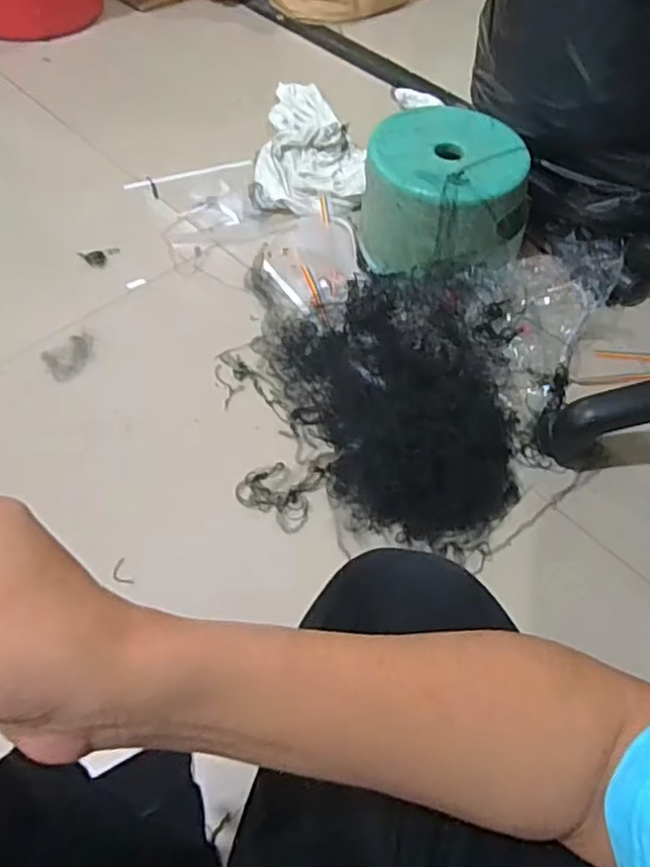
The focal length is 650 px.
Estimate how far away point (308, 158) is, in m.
1.134
